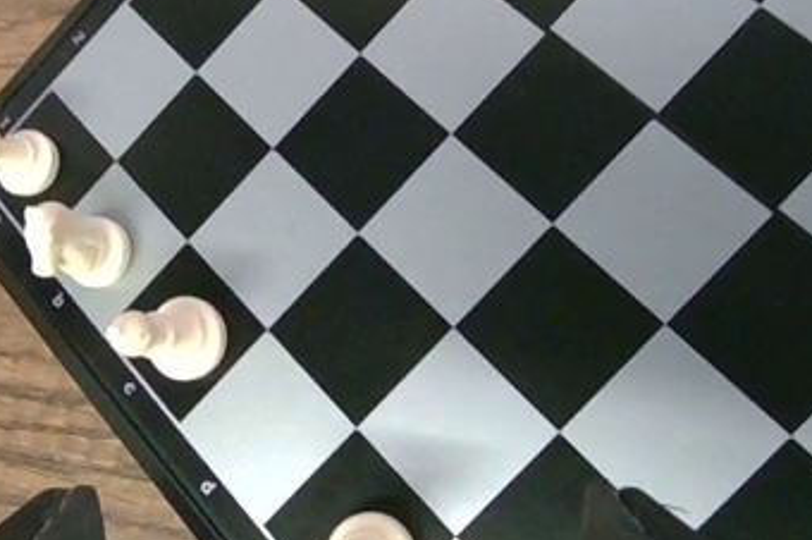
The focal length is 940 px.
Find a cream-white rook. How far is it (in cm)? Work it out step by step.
Pixel: (82, 247)
Edge pixels: (69, 275), (82, 217)
Size in pixels = sqrt((82 - 69)^2 + (275 - 217)^2) = 59 px
True size ≈ 1.5 cm
Depth = focal length * true size / size in pixels = 940 * 1.5 / 59 = 23.9 cm
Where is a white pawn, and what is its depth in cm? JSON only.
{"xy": [182, 335], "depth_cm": 21.4}
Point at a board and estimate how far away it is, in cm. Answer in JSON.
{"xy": [581, 132], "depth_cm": 20.7}
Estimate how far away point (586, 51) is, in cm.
21.0
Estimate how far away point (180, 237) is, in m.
0.235
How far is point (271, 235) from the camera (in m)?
0.227
